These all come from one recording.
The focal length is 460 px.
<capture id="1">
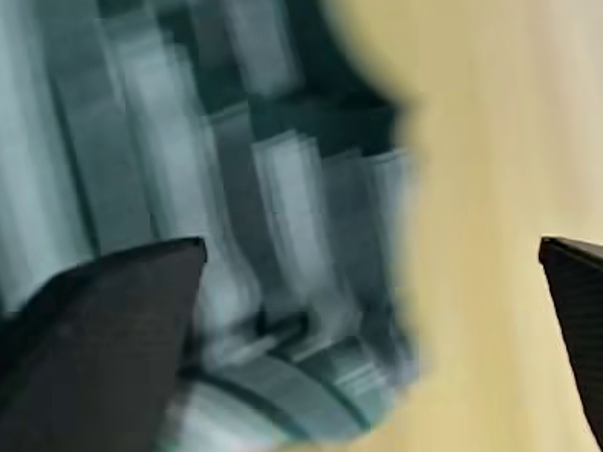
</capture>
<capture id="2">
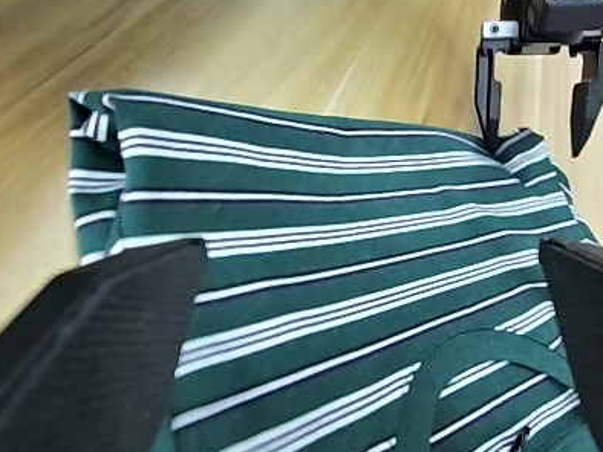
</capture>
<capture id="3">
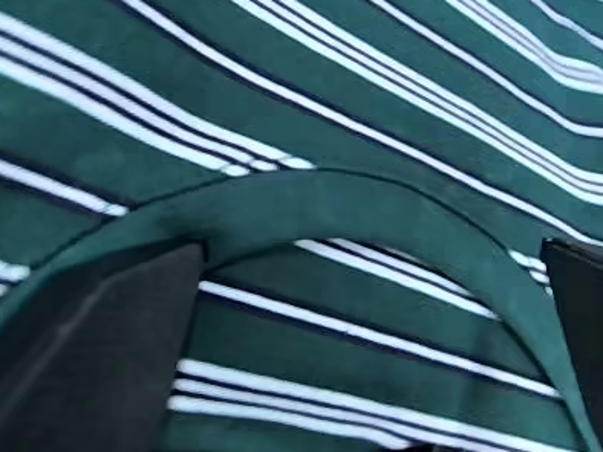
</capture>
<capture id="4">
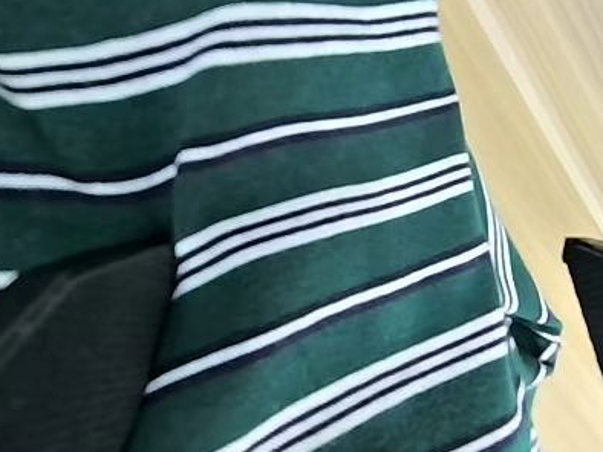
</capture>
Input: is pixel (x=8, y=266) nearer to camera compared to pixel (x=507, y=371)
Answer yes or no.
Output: Yes.
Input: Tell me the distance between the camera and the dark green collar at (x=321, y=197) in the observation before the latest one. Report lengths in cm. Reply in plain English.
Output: Approximately 10.1 cm.
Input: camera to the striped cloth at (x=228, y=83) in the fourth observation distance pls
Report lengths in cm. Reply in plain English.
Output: About 9.8 cm.
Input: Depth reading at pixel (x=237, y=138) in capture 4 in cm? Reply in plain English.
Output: 9.8 cm, roughly.
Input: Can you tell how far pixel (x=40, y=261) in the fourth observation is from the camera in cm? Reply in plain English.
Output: The depth is 7.8 cm.
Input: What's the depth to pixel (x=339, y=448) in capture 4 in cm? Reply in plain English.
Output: Around 9.4 cm.
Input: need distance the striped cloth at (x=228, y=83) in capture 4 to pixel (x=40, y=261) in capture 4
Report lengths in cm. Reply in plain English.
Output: About 4.9 cm, straight-line.
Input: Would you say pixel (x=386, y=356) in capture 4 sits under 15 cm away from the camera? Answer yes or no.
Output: Yes.
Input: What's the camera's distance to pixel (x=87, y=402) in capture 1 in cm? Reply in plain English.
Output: It's about 6.6 cm away.
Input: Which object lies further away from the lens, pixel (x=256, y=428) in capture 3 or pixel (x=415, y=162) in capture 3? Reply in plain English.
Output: The more distant is pixel (x=415, y=162) in capture 3.
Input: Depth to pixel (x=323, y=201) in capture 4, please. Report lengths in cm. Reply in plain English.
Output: I'd say 10.5 cm.
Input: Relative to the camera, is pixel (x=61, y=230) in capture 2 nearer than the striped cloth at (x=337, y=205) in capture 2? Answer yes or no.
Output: Yes.
